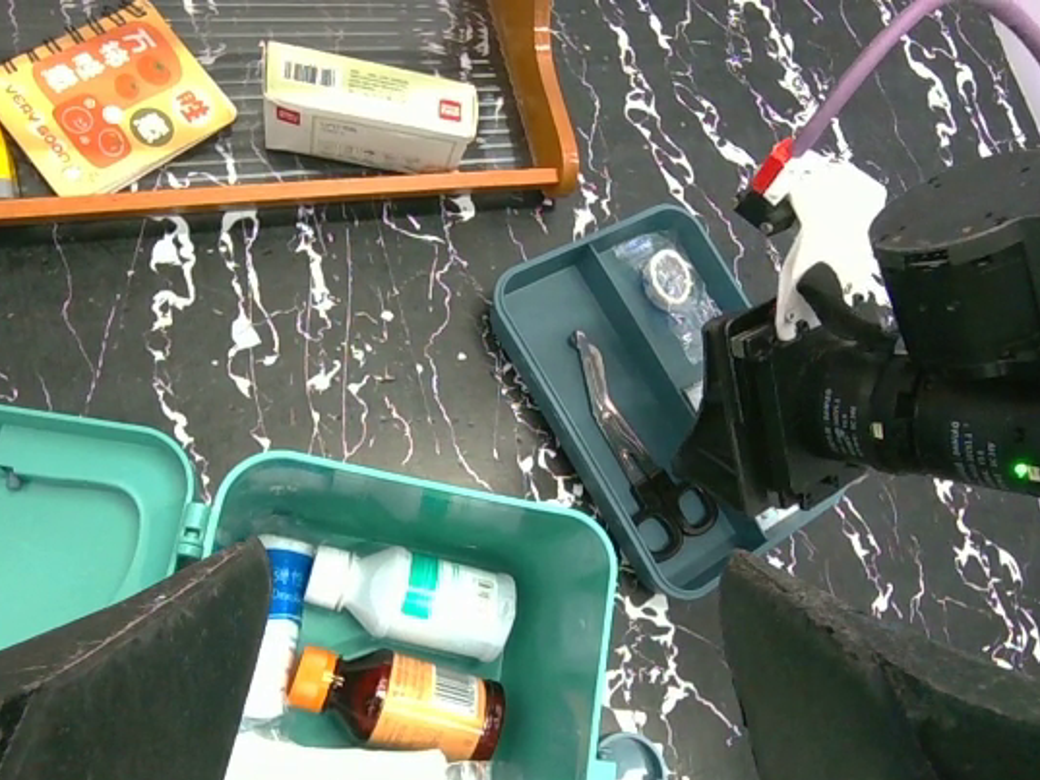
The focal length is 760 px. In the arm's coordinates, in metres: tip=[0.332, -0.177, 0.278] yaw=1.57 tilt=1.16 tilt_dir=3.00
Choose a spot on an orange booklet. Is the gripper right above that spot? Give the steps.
Orange booklet: pixel (101, 105)
Where the gripper would land: (349, 634)
Error right in the picture ~ -0.147 m
Error up in the picture ~ 0.273 m
Picture right, in the arm's axes = (cos(yaw), sin(yaw)) = (cos(1.57), sin(1.57)) = (0.001, 1.000)
Picture up, in the arm's axes = (-sin(yaw), cos(yaw)) = (-1.000, 0.001)
Move = error right * picture right + error up * picture up = -0.147 * (0.001, 1.000) + 0.273 * (-1.000, 0.001) = (-0.273, -0.147) m
Target = tip + move = (0.332, -0.177) + (-0.273, -0.147) = (0.059, -0.324) m
Distance to move = sqrt((-0.273)**2 + (-0.147)**2) = 0.310 m
Lined up (within 0.02 m)? 0.310 >= 0.02, so no
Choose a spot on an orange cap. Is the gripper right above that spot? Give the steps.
Orange cap: pixel (316, 666)
Where the gripper would land: (349, 634)
Error right in the picture ~ -0.017 m
Error up in the picture ~ -0.016 m
Picture right, in the arm's axes = (cos(yaw), sin(yaw)) = (cos(1.57), sin(1.57)) = (0.001, 1.000)
Picture up, in the arm's axes = (-sin(yaw), cos(yaw)) = (-1.000, 0.001)
Move = error right * picture right + error up * picture up = -0.017 * (0.001, 1.000) + (-0.016) * (-1.000, 0.001) = (0.016, -0.017) m
Target = tip + move = (0.332, -0.177) + (0.016, -0.017) = (0.348, -0.194) m
Distance to move = sqrt(0.016**2 + (-0.017)**2) = 0.023 m
Lined up (within 0.02 m)? 0.023 >= 0.02, so no
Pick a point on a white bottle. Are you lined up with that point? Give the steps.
White bottle: pixel (425, 600)
Where the gripper would land: (349, 634)
Error right in the picture ~ 0.031 m
Error up in the picture ~ 0.014 m
Picture right, in the arm's axes = (cos(yaw), sin(yaw)) = (cos(1.57), sin(1.57)) = (0.001, 1.000)
Picture up, in the arm's axes = (-sin(yaw), cos(yaw)) = (-1.000, 0.001)
Move = error right * picture right + error up * picture up = 0.031 * (0.001, 1.000) + 0.014 * (-1.000, 0.001) = (-0.014, 0.031) m
Target = tip + move = (0.332, -0.177) + (-0.014, 0.031) = (0.318, -0.146) m
Distance to move = sqrt((-0.014)**2 + 0.031**2) = 0.034 m
Lined up (within 0.02 m)? 0.034 >= 0.02, so no
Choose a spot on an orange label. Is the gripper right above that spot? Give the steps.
Orange label: pixel (432, 707)
Where the gripper would land: (349, 634)
Error right in the picture ~ 0.036 m
Error up in the picture ~ -0.034 m
Picture right, in the arm's axes = (cos(yaw), sin(yaw)) = (cos(1.57), sin(1.57)) = (0.001, 1.000)
Picture up, in the arm's axes = (-sin(yaw), cos(yaw)) = (-1.000, 0.001)
Move = error right * picture right + error up * picture up = 0.036 * (0.001, 1.000) + (-0.034) * (-1.000, 0.001) = (0.034, 0.036) m
Target = tip + move = (0.332, -0.177) + (0.034, 0.036) = (0.366, -0.141) m
Distance to move = sqrt(0.034**2 + 0.036**2) = 0.050 m
Lined up (within 0.02 m)? 0.050 >= 0.02, so no
